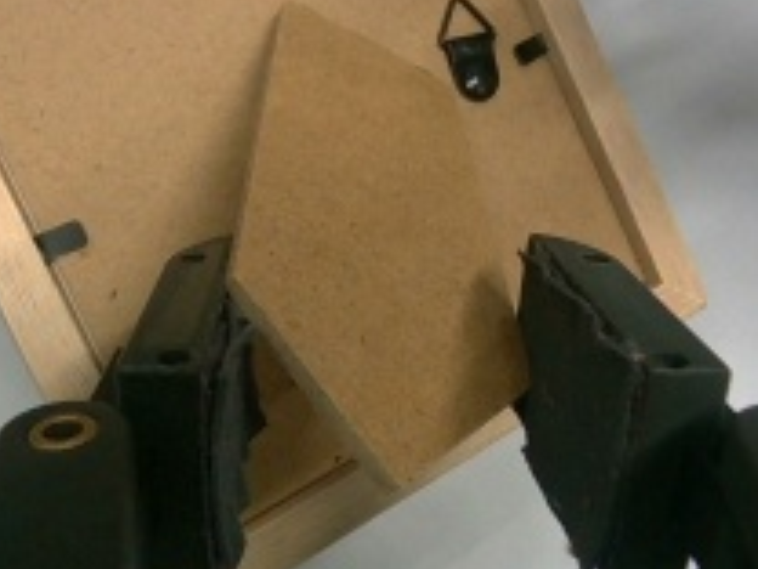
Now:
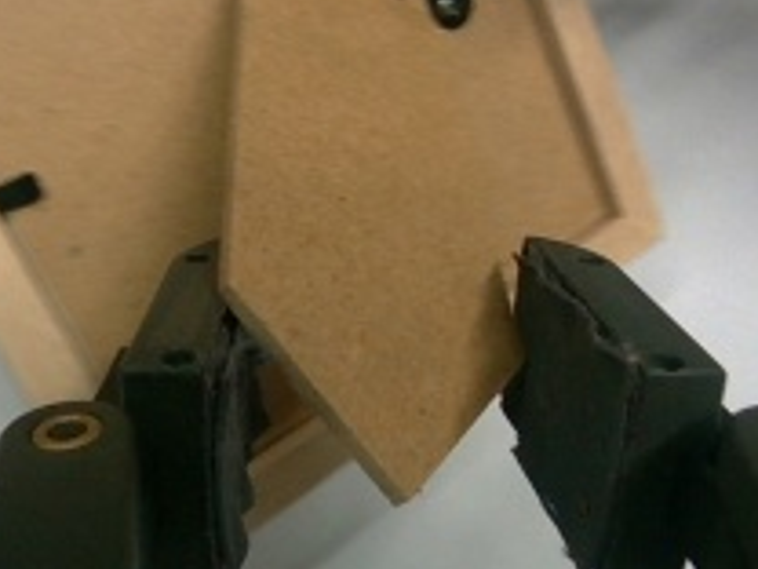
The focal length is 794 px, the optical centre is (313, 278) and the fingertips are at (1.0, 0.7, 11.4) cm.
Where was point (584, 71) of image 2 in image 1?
[612, 140]
